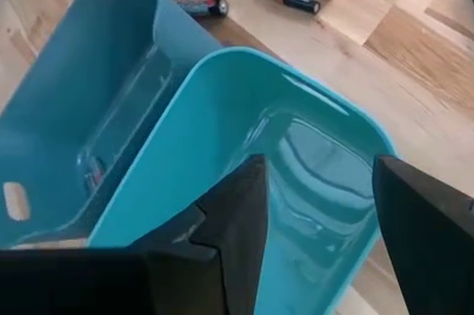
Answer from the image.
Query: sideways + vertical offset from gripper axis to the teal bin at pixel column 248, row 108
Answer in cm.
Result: Left 4.2 centimeters, down 4.6 centimeters.
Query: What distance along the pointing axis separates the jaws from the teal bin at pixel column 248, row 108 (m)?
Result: 0.166 meters.
